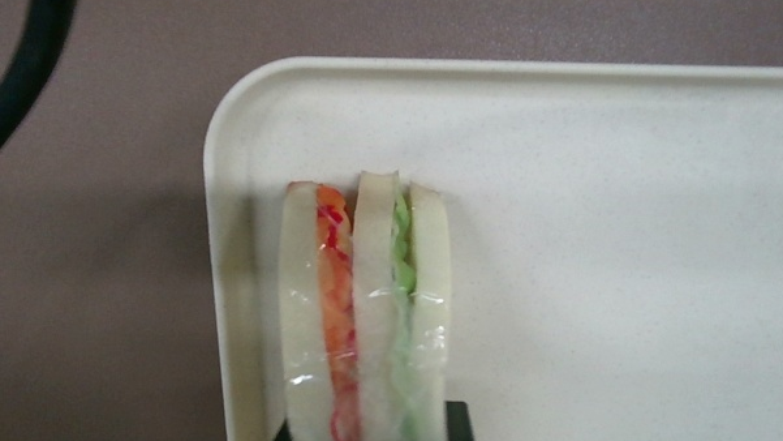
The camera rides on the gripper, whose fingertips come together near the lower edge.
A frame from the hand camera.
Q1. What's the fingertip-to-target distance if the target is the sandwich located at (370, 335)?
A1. 50 millimeters

